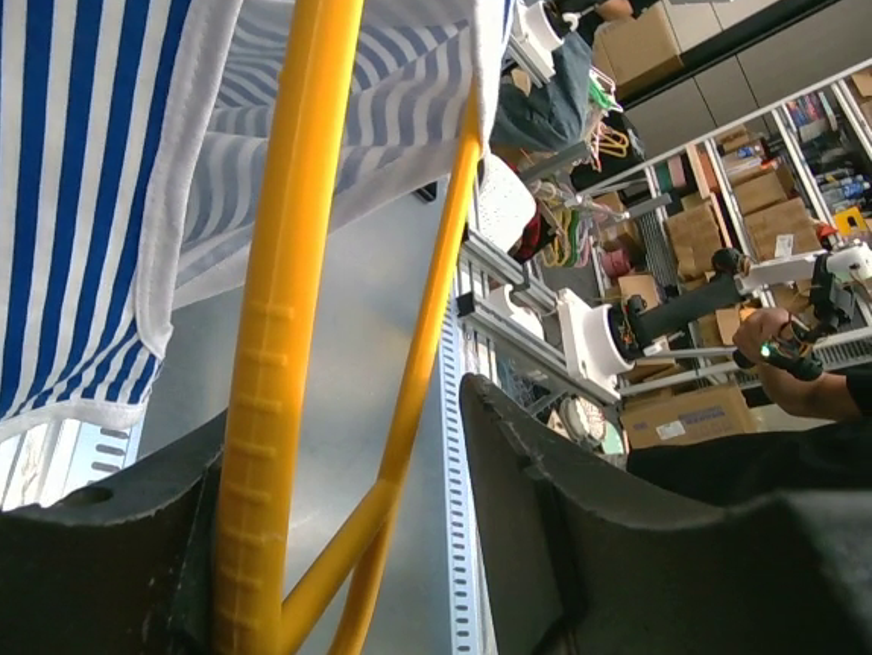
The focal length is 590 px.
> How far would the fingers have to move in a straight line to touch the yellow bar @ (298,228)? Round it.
8 cm
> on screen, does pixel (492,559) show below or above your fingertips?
below
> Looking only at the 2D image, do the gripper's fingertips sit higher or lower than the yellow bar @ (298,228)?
lower
